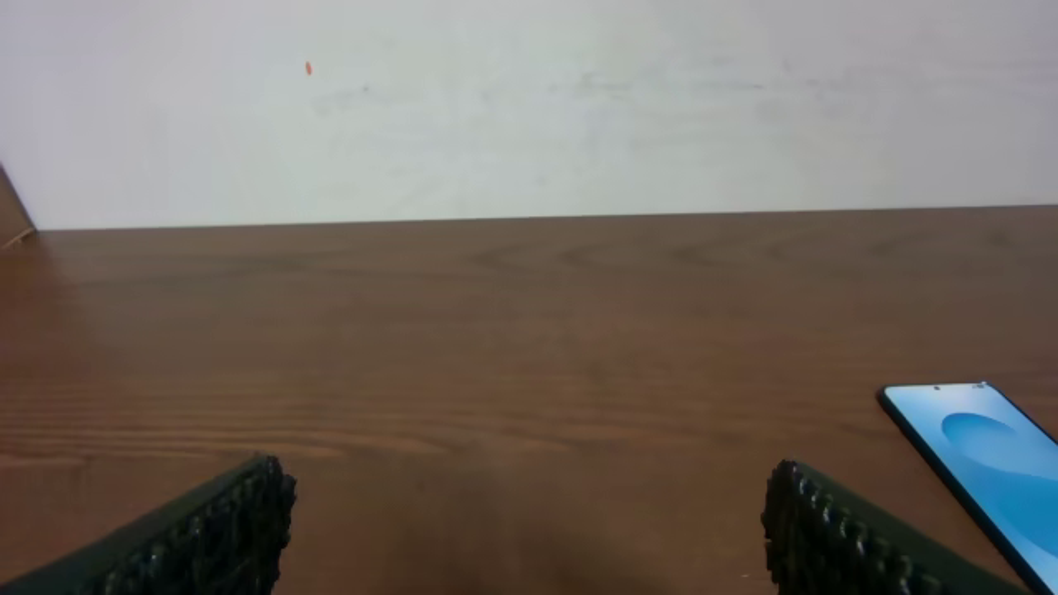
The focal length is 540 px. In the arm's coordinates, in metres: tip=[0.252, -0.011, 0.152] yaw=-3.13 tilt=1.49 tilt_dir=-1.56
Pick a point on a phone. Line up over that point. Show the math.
Phone: at (986, 447)
Going straight down, the gripper lands: below the picture
Error right in the picture ≈ 0.257 m
Error up in the picture ≈ 0.154 m
Picture right, in the arm's axes = (cos(yaw), sin(yaw)) = (cos(-3.13), sin(-3.13)) = (-1.000, -0.012)
Picture up, in the arm's axes = (-sin(yaw), cos(yaw)) = (0.012, -1.000)
Move = error right × picture right + error up × picture up = 0.257 × (-1.000, -0.012) + 0.154 × (0.012, -1.000) = (-0.255, -0.157) m
Target = tip + move = (0.252, -0.011) + (-0.255, -0.157) = (-0.003, -0.168) m
Length of the move = √((-0.255)² + (-0.157)²) = 0.299 m
Lined up already (within 0.02 m)? 0.299 ≥ 0.02, so no
